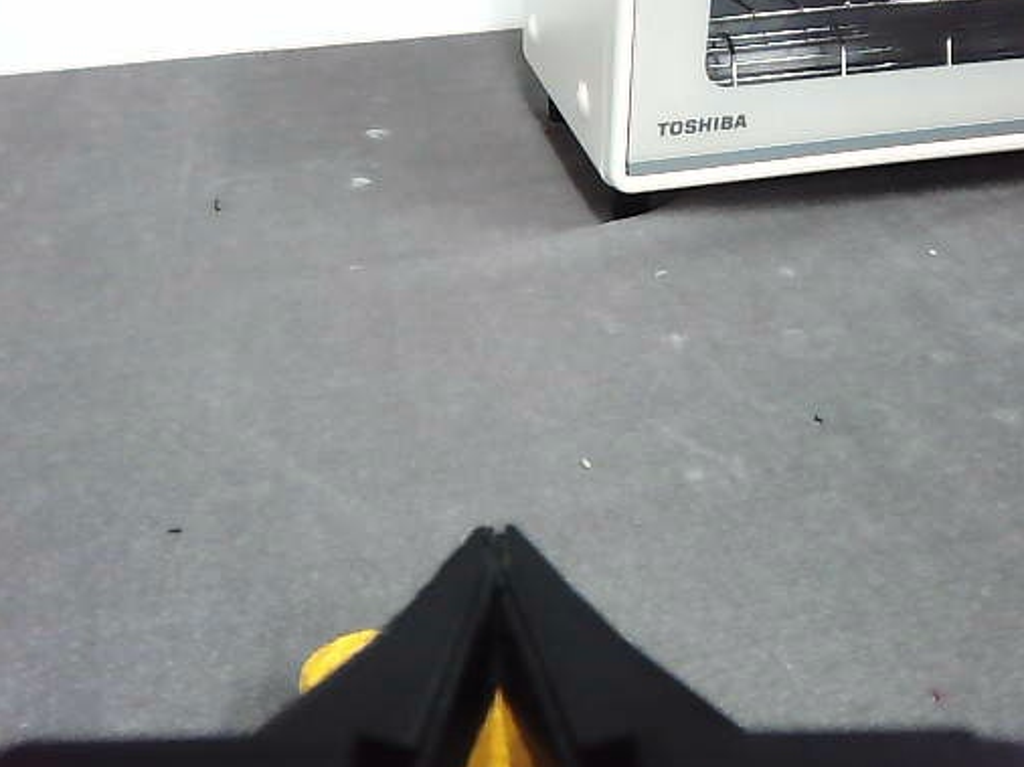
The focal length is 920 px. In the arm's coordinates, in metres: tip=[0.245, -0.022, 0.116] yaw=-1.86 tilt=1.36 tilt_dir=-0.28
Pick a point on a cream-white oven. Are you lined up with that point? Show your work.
Cream-white oven: at (725, 31)
Going straight down, the gripper lands: below the image
Error right in the image: about 0.094 m
Error up in the image: about 0.314 m
Image right, in the arm's axes = (cos(yaw), sin(yaw)) = (cos(-1.86), sin(-1.86)) = (-0.285, -0.958)
Image up, in the arm's axes = (-sin(yaw), cos(yaw)) = (0.958, -0.285)
Move = error right * image right + error up * image up = 0.094 * (-0.285, -0.958) + 0.314 * (0.958, -0.285) = (0.274, -0.180) m
New position = tip + move = (0.245, -0.022) + (0.274, -0.180) = (0.519, -0.202) m
Length of the move = sqrt(0.274^2 + (-0.180)^2) = 0.328 m
Lined up (within 0.02 m)? 0.328 >= 0.02, so no
